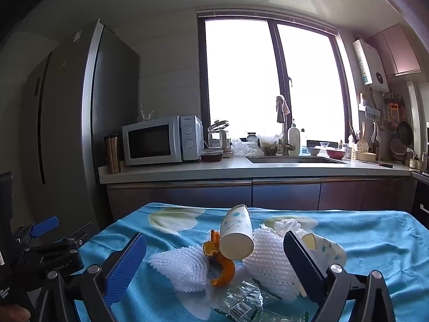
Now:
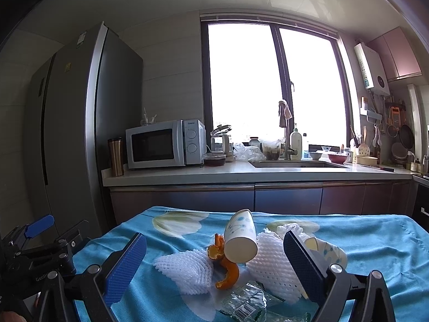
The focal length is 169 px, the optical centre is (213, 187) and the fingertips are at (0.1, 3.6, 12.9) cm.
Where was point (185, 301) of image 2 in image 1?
[180, 299]
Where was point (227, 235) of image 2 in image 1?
[223, 231]
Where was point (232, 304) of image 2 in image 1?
[227, 302]
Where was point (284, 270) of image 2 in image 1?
[281, 267]
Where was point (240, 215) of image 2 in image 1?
[236, 210]
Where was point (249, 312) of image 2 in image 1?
[245, 311]
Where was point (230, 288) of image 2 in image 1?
[226, 285]
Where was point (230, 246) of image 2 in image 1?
[226, 242]
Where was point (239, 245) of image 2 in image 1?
[235, 242]
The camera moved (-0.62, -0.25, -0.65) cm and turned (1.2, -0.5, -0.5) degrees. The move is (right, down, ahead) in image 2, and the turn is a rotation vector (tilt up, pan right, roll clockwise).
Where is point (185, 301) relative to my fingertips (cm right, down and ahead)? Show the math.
Match in image 1: (180, 299)
Lens distortion: too large to triangulate
Estimated depth ≈ 19.9 cm
Right of the camera ≈ -4.1 cm
Down from the camera ≈ 16.3 cm
From the fingertips = (right, down, depth) - fingertips = (-4.1, 16.3, 19.9) - (0.1, 3.6, 12.9) = (-4.2, 12.7, 7.0) cm
Between the fingers? no
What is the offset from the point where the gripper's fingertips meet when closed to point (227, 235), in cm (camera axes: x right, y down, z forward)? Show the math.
Match in image 1: (223, 231)
Lens distortion: small
Without the rotation = (223, 231) rotated by (-1.2, 0.5, 0.5) degrees = (224, 235)
Parallax in x = 224 - 227 = -3 px, too small to triangulate
Estimated depth ≈ 25.8 cm
Right of the camera ≈ 2.1 cm
Down from the camera ≈ 7.7 cm
From the fingertips = (right, down, depth) - fingertips = (2.1, 7.7, 25.8) - (0.1, 3.6, 12.9) = (2.0, 4.1, 12.9) cm
Between the fingers? no
